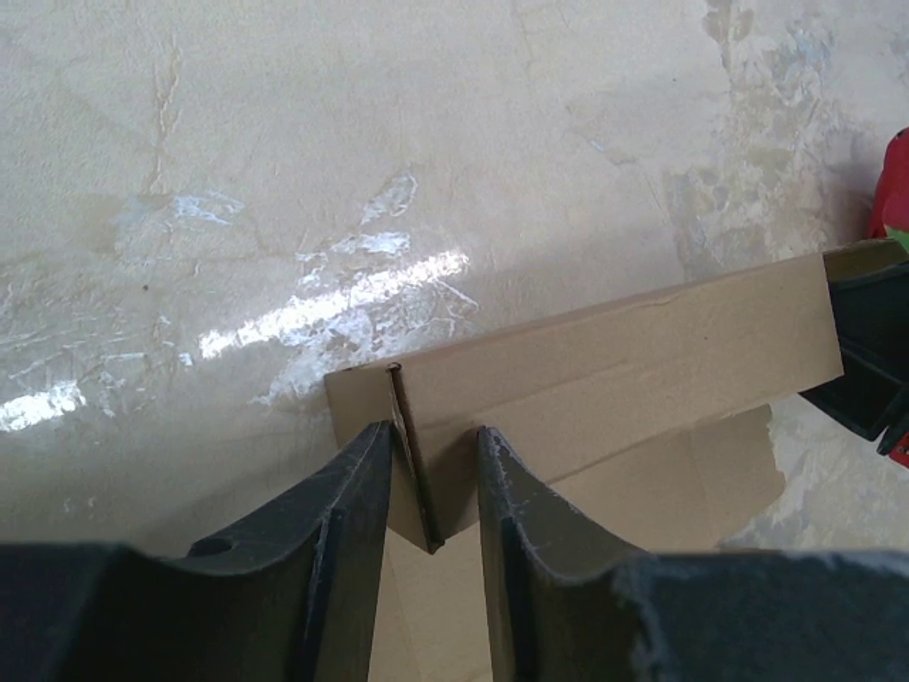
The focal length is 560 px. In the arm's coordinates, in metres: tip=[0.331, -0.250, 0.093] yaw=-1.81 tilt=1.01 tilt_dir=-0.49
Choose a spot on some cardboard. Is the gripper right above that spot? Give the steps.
Cardboard: at (578, 387)
Spot straight below the gripper: (433, 437)
Error right in the image ≈ 0.045 m
Error up in the image ≈ 0.014 m
Image right, in the arm's axes = (cos(yaw), sin(yaw)) = (cos(-1.81), sin(-1.81)) = (-0.237, -0.972)
Image up, in the arm's axes = (-sin(yaw), cos(yaw)) = (0.972, -0.237)
Move = error right * image right + error up * image up = 0.045 * (-0.237, -0.972) + 0.014 * (0.972, -0.237) = (0.003, -0.047) m
New position = tip + move = (0.331, -0.250) + (0.003, -0.047) = (0.334, -0.297) m
Distance to move = sqrt(0.003^2 + (-0.047)^2) = 0.047 m
Lined up (within 0.02 m)? 0.047 >= 0.02, so no
